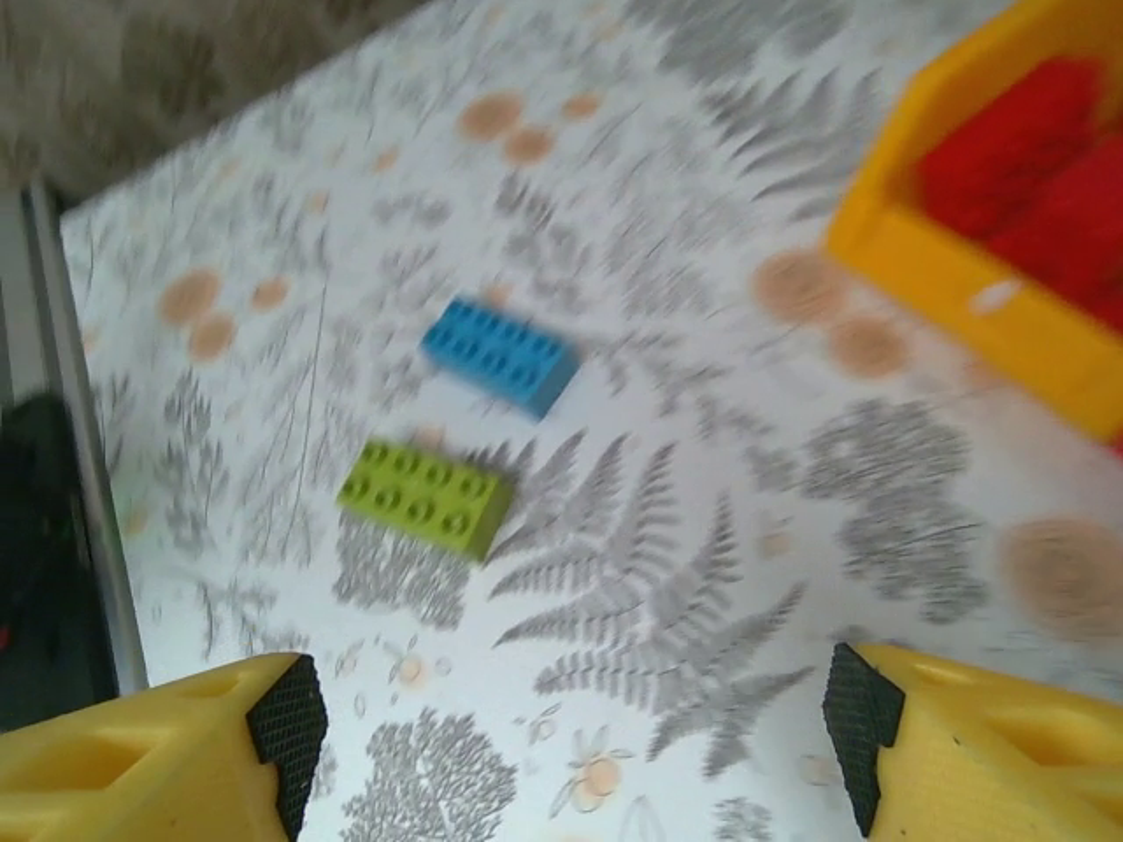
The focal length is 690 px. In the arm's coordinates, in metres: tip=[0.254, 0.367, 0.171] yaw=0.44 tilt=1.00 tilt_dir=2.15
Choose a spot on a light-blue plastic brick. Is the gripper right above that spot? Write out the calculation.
Light-blue plastic brick: pixel (516, 360)
Going straight down, the gripper lands at: (678, 766)
Gap right in the image ≈ -0.050 m
Gap up in the image ≈ 0.154 m
Image right, in the arm's axes = (cos(yaw), sin(yaw)) = (cos(0.44), sin(0.44)) = (0.905, 0.426)
Image up, in the arm's axes = (-sin(yaw), cos(yaw)) = (-0.426, 0.905)
Move = gap right × image right + gap up × image up = -0.050 × (0.905, 0.426) + 0.154 × (-0.426, 0.905) = (-0.111, 0.118) m
Target = tip + move = (0.254, 0.367) + (-0.111, 0.118) = (0.143, 0.485) m
Length of the move = √((-0.111)² + 0.118²) = 0.162 m
Lined up (within 0.02 m)? 0.162 ≥ 0.02, so no
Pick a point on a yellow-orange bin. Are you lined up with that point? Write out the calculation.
Yellow-orange bin: pixel (1039, 341)
Going straight down, the gripper lands at: (678, 766)
Gap right in the image ≈ 0.134 m
Gap up in the image ≈ 0.116 m
Image right, in the arm's axes = (cos(yaw), sin(yaw)) = (cos(0.44), sin(0.44)) = (0.905, 0.426)
Image up, in the arm's axes = (-sin(yaw), cos(yaw)) = (-0.426, 0.905)
Move = gap right × image right + gap up × image up = 0.134 × (0.905, 0.426) + 0.116 × (-0.426, 0.905) = (0.072, 0.162) m
Target = tip + move = (0.254, 0.367) + (0.072, 0.162) = (0.326, 0.529) m
Length of the move = √(0.072² + 0.162²) = 0.177 m
Lined up (within 0.02 m)? 0.177 ≥ 0.02, so no
